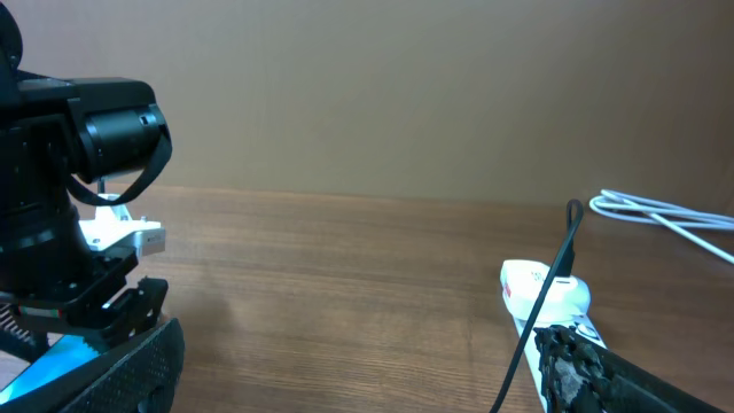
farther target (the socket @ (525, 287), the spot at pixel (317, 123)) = spot at pixel (317, 123)
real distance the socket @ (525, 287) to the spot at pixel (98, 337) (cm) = 33.6
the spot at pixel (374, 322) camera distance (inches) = 14.4
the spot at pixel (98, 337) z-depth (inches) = 9.6
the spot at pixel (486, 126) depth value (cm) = 57.8
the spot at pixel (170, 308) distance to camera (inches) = 15.0
